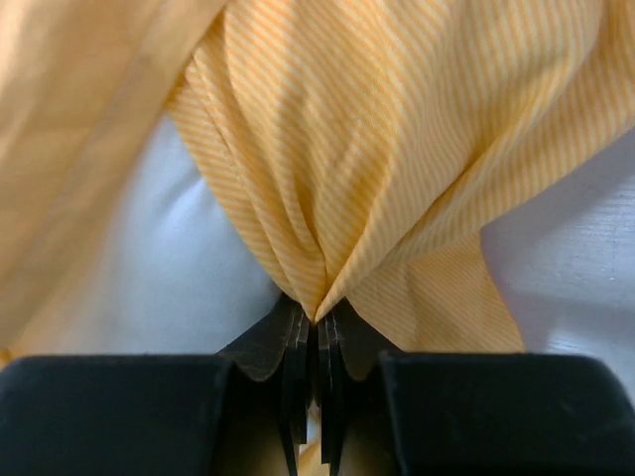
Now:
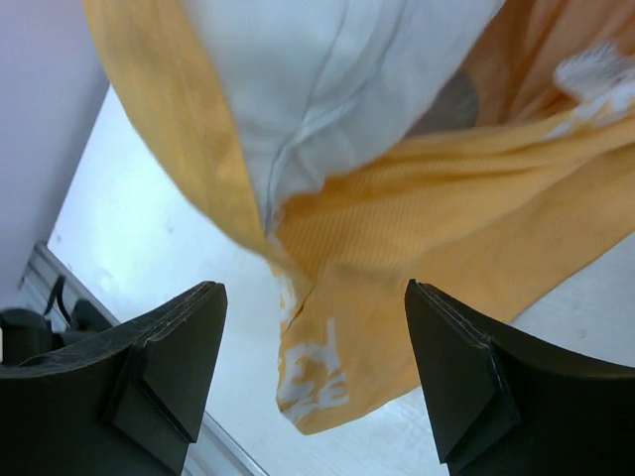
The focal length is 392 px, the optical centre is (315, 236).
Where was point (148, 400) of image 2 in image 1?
on the gripper
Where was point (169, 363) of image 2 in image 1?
on the gripper
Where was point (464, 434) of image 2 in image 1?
on the gripper
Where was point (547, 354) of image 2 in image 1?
on the gripper
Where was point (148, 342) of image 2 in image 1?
on the gripper
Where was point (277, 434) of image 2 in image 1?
out of view
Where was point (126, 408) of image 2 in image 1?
on the gripper
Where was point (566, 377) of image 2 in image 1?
on the gripper
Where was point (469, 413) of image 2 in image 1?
on the gripper
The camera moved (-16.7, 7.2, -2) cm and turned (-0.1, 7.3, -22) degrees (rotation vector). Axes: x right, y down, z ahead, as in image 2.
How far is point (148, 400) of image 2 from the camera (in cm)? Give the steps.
Same point in image 1: it moves with the camera, so can't triangulate
Estimated depth ≈ 8.4 cm
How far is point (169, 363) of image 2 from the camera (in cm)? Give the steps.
Same point in image 1: it moves with the camera, so can't triangulate
Estimated depth ≈ 9.5 cm
